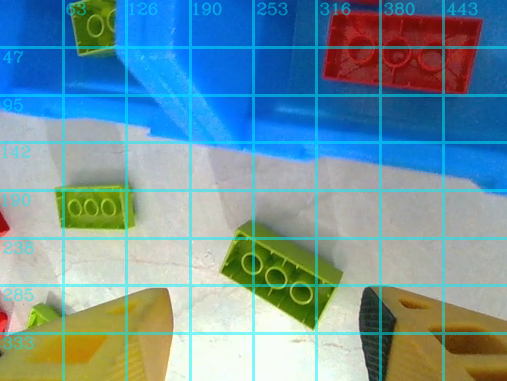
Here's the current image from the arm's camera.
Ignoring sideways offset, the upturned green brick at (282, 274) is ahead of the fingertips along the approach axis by 4 in.
